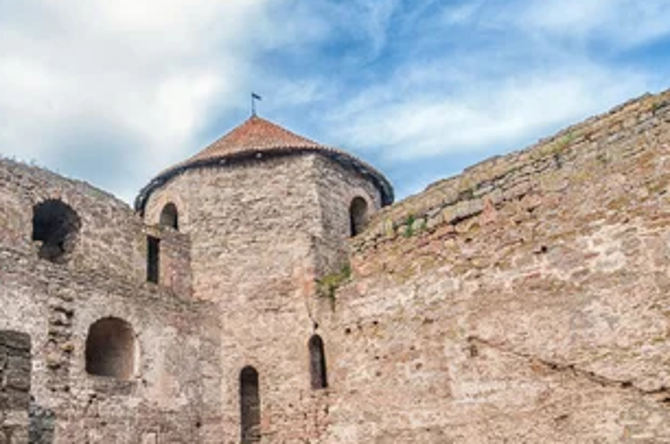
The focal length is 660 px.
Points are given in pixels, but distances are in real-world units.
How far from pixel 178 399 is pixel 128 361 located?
1321 millimetres

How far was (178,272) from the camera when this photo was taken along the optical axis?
49.5 feet

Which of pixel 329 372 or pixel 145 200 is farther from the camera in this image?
pixel 145 200

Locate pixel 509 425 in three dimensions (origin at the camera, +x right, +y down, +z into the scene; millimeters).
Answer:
(2550, 3084, 10231)

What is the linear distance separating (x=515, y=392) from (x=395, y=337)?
8.31 feet

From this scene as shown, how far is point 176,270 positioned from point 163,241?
2.54ft

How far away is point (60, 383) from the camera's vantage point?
36.6 feet

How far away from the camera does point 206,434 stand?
13391 mm

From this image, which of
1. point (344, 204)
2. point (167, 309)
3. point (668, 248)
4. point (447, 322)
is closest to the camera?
point (668, 248)

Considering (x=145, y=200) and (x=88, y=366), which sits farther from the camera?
(x=145, y=200)

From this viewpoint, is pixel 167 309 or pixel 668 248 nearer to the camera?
pixel 668 248

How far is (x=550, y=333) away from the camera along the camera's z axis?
10.2 metres

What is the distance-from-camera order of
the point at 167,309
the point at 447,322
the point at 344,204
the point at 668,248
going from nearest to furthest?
the point at 668,248 → the point at 447,322 → the point at 167,309 → the point at 344,204

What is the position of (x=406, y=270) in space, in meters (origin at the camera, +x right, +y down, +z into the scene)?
(1.24, 0.92, 12.49)

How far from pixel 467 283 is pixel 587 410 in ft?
9.15

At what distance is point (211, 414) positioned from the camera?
13645mm

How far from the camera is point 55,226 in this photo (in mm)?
14887

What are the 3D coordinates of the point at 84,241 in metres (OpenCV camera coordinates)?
(-5.62, 0.41, 14.04)

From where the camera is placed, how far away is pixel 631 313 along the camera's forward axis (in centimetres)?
957

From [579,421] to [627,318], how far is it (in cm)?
153

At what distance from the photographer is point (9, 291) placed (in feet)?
36.6

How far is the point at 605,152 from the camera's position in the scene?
1066 centimetres

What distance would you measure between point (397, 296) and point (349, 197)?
15.6ft
